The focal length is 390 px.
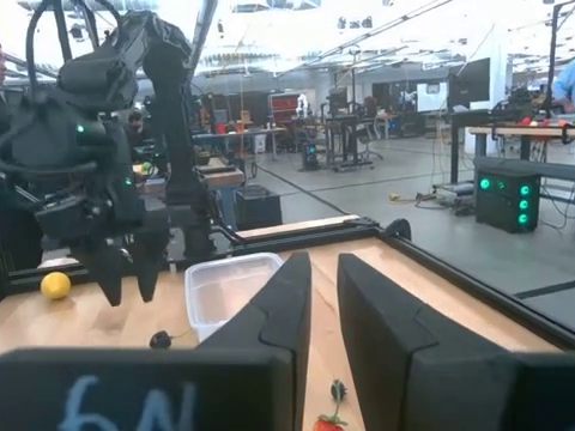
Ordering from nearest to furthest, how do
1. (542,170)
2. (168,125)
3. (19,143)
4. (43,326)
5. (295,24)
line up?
(19,143), (43,326), (168,125), (542,170), (295,24)

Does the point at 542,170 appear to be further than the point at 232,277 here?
Yes

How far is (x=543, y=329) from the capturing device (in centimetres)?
43.5

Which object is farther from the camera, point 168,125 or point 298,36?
point 298,36

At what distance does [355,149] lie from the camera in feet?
17.300

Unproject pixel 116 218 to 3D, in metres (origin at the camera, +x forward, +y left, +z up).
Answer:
(0.423, 0.186, -0.003)

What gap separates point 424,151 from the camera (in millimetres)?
5116

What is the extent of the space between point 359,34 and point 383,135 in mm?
1371

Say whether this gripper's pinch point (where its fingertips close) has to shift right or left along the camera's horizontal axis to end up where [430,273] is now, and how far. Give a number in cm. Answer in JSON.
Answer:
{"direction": "right", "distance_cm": 22.0}

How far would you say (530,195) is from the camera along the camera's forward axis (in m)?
3.195

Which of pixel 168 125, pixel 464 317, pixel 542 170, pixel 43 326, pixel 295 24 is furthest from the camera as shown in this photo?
pixel 295 24

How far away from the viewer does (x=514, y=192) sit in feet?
10.558

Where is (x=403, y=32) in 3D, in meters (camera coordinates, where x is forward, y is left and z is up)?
(5.101, -1.526, 2.410)

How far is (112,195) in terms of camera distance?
1.374 feet

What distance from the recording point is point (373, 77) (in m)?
5.208

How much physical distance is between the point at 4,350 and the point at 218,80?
4.923 metres

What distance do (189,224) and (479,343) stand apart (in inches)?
26.28

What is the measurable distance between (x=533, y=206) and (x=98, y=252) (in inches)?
140.97

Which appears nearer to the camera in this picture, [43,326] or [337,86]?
[43,326]

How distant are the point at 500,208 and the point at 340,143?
2.396 metres

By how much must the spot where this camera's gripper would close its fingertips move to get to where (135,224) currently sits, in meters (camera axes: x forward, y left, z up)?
(0.326, 0.180, 0.008)

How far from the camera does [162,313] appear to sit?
574 mm

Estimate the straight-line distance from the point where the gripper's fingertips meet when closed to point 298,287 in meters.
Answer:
0.028

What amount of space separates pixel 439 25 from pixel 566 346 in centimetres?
557.2

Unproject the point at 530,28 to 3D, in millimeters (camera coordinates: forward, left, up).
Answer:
(4241, -2672, 2064)

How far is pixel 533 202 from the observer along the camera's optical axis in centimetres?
321.3

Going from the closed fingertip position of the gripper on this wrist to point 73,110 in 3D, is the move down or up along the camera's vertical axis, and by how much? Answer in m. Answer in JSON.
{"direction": "up", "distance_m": 0.124}
